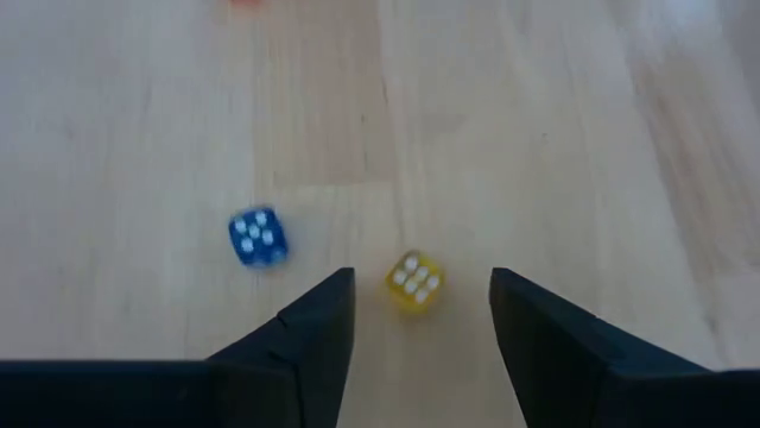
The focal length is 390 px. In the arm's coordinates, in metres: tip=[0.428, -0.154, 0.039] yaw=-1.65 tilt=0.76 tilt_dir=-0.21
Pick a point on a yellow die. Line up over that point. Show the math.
Yellow die: pixel (413, 282)
Where the gripper would land: (416, 287)
Gap right in the image ≈ -0.001 m
Gap up in the image ≈ 0.002 m
Image right, in the arm's axes = (cos(yaw), sin(yaw)) = (cos(-1.65), sin(-1.65)) = (-0.079, -0.997)
Image up, in the arm's axes = (-sin(yaw), cos(yaw)) = (0.997, -0.079)
Move = gap right · image right + gap up · image up = -0.001 · (-0.079, -0.997) + 0.002 · (0.997, -0.079) = (0.002, 0.001) m
Target = tip + move = (0.428, -0.154) + (0.002, 0.001) = (0.430, -0.153) m
Distance to move = √(0.002² + 0.001²) = 0.002 m
Already lined up (within 0.02 m)? 0.002 < 0.02, so yes
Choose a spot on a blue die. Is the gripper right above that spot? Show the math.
Blue die: pixel (257, 235)
Where the gripper would land: (416, 287)
Gap right in the image ≈ -0.047 m
Gap up in the image ≈ 0.014 m
Image right, in the arm's axes = (cos(yaw), sin(yaw)) = (cos(-1.65), sin(-1.65)) = (-0.079, -0.997)
Image up, in the arm's axes = (-sin(yaw), cos(yaw)) = (0.997, -0.079)
Move = gap right · image right + gap up · image up = -0.047 · (-0.079, -0.997) + 0.014 · (0.997, -0.079) = (0.018, 0.046) m
Target = tip + move = (0.428, -0.154) + (0.018, 0.046) = (0.446, -0.108) m
Distance to move = √(0.018² + 0.046²) = 0.049 m
Lined up (within 0.02 m)? 0.049 ≥ 0.02, so no
